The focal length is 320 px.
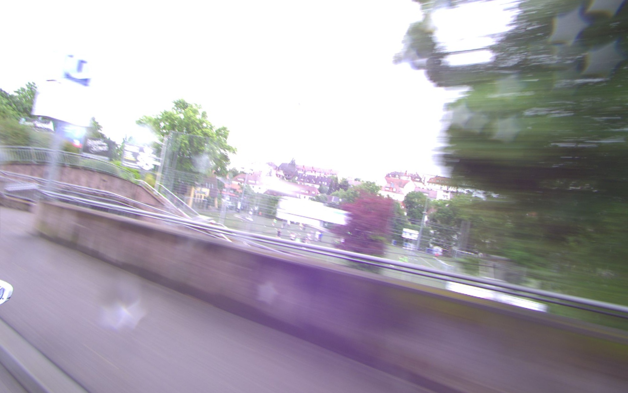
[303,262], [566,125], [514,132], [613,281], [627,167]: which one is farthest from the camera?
[303,262]

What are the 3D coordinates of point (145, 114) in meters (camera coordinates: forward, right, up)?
(60.27, -31.70, 16.25)

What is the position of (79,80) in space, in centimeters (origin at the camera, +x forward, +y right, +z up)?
(710, -519, 264)

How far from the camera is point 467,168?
3165 millimetres

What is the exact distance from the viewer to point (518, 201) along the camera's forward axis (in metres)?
4.51

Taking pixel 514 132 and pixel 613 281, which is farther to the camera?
pixel 613 281

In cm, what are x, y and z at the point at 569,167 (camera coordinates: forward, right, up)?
(410, 323, 46)

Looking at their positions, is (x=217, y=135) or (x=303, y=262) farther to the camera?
(x=217, y=135)

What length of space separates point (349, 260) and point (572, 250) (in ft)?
60.0

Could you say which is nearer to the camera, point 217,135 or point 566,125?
point 566,125

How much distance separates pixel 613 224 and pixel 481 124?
6.35 ft

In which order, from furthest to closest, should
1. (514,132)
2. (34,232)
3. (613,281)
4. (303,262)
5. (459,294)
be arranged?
(303,262)
(459,294)
(34,232)
(613,281)
(514,132)

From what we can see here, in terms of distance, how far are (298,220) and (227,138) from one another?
44312 millimetres

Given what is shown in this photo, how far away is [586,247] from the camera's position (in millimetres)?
3693

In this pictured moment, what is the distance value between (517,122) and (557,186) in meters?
1.73

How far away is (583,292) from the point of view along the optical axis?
363 centimetres

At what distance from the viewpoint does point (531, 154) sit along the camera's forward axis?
3024 mm

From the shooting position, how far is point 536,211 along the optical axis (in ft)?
11.9

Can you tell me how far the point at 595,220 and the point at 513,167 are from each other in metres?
1.04

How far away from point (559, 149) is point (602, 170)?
661 millimetres

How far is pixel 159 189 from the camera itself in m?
27.1

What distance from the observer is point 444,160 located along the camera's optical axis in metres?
3.17

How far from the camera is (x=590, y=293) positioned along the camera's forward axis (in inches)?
140
